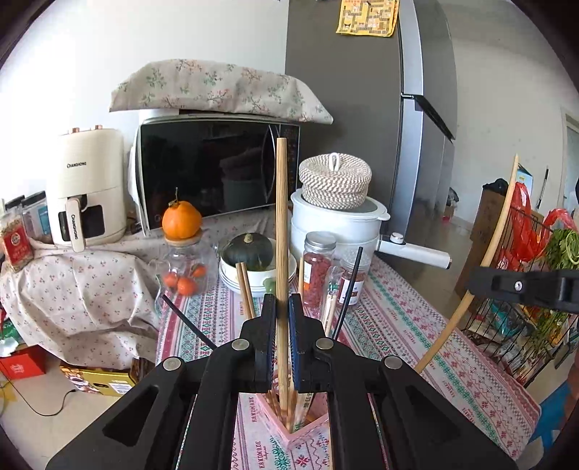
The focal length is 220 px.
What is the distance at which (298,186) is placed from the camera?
0.68 meters

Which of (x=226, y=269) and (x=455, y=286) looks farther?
(x=455, y=286)

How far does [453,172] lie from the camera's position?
81.53 inches

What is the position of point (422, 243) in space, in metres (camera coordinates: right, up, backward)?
(0.655, 0.002, -0.893)

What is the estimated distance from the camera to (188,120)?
0.40 meters

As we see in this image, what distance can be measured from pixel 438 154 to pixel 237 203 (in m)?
0.81

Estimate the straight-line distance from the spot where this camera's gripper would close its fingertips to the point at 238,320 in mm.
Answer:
298

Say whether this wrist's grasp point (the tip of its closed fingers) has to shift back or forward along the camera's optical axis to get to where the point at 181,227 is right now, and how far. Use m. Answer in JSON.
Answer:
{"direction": "forward", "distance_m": 0.253}

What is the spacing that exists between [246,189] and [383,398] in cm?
58.4

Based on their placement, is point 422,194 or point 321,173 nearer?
point 321,173

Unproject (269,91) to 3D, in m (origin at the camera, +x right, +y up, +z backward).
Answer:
(-0.036, 0.394, -0.474)

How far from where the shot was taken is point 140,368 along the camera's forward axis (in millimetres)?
455

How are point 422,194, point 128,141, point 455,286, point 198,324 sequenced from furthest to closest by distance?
point 455,286 → point 422,194 → point 128,141 → point 198,324

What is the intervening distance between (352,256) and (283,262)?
0.980ft

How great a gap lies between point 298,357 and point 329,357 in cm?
1.1

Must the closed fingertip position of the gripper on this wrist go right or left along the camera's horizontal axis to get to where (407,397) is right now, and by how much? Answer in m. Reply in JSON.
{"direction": "right", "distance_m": 0.035}

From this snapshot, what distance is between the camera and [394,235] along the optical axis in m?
0.49

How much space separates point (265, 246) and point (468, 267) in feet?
3.73

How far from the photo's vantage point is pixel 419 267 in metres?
1.04

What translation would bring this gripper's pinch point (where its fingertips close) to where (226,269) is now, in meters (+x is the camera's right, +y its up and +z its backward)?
(-0.114, -0.016, -0.307)

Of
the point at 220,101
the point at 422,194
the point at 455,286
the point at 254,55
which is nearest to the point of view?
the point at 220,101

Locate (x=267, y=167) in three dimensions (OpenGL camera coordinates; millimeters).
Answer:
(-43, 214, -601)

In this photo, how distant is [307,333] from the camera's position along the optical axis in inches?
3.24

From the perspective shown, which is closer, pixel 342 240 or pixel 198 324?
pixel 198 324

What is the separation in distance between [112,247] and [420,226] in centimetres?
100.9

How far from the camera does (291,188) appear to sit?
0.67 metres

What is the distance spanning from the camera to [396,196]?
0.61 m
